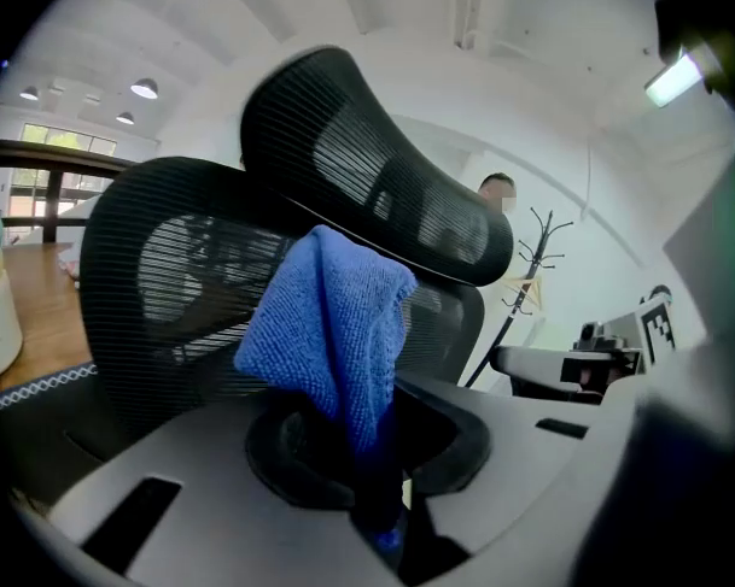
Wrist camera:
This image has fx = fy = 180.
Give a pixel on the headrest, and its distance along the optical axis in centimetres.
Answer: (365, 172), 13.1 centimetres
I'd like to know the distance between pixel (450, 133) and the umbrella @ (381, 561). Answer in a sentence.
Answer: The camera can't see the umbrella from here.
